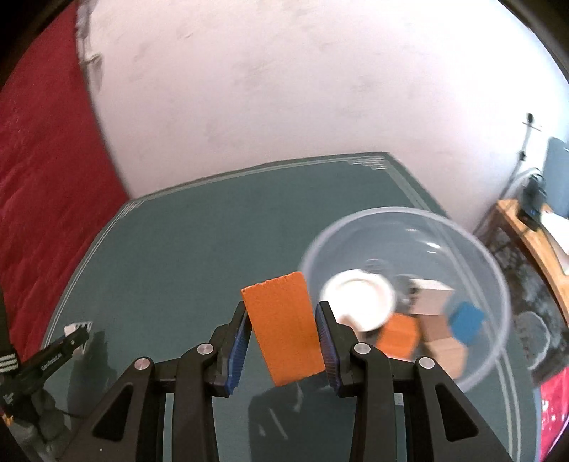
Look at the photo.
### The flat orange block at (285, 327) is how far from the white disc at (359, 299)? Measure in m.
0.117 m

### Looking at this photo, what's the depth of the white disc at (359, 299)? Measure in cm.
18.6 cm

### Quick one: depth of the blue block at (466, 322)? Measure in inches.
5.5 in

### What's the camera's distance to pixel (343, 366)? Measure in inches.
2.7 in

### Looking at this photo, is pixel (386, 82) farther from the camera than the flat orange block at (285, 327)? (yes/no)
yes

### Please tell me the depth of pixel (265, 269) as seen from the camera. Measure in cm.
26.0 cm

